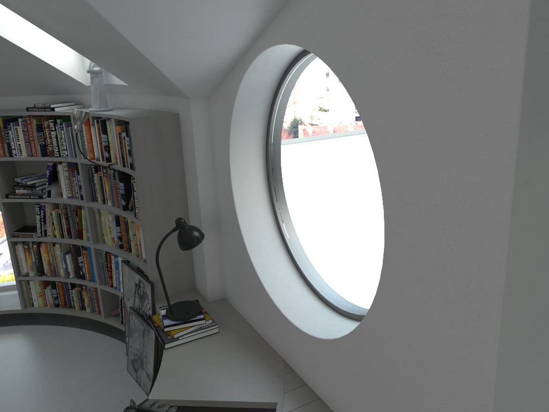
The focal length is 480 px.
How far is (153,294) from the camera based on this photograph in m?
3.49

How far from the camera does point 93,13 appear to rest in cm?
190

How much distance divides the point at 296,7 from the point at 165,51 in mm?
688

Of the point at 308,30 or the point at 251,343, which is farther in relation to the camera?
the point at 251,343

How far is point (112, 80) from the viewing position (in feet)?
12.4

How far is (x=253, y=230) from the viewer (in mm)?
3087

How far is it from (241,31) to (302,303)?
1.54 metres

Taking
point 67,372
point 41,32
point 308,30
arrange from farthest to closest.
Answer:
point 67,372, point 41,32, point 308,30

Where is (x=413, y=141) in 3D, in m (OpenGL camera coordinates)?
(0.46, 0.17, -1.58)

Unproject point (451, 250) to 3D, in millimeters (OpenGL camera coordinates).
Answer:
(563, -188, -1511)

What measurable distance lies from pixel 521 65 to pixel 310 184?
19196 mm

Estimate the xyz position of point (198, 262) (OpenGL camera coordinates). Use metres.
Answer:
(-0.57, -0.53, -3.55)

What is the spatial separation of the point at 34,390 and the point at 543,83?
3.99 meters

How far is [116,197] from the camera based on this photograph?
385 cm

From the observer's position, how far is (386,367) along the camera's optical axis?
1.92 m

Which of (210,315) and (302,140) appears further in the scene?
(302,140)

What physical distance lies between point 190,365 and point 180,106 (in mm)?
1702

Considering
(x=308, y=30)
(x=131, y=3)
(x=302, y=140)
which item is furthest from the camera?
(x=302, y=140)

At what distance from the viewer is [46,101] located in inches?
171

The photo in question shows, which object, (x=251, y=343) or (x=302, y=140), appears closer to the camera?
(x=251, y=343)

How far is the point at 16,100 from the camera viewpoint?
4393mm

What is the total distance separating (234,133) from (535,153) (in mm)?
1939

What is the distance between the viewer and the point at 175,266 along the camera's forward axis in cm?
360
